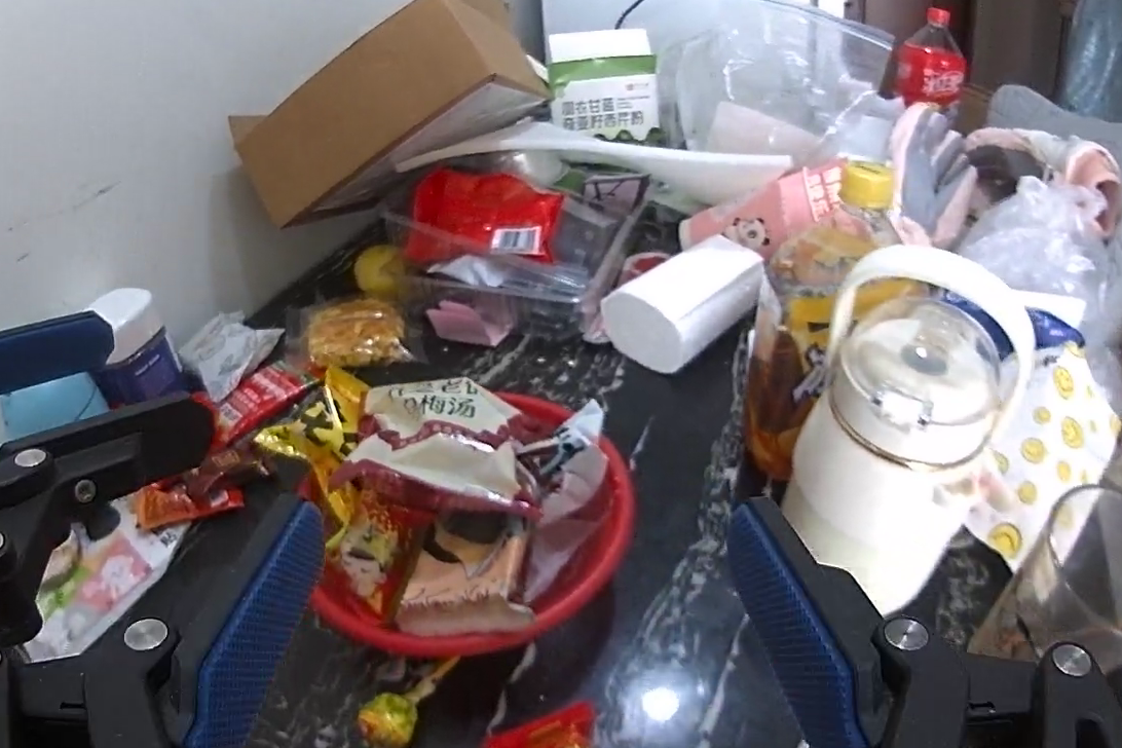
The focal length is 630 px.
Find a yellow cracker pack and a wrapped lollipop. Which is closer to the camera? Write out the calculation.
Yellow cracker pack: pixel (350, 330), depth ≈ 51.7 cm
Wrapped lollipop: pixel (391, 715), depth ≈ 24.7 cm
Compare the depths: 24.7 < 51.7
Closer to the camera: wrapped lollipop
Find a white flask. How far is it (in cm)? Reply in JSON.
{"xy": [900, 443], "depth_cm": 22.3}
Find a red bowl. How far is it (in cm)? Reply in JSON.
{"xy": [612, 505], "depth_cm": 30.7}
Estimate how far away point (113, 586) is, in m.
0.323
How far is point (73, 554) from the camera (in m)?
0.330
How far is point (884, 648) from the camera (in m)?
0.069
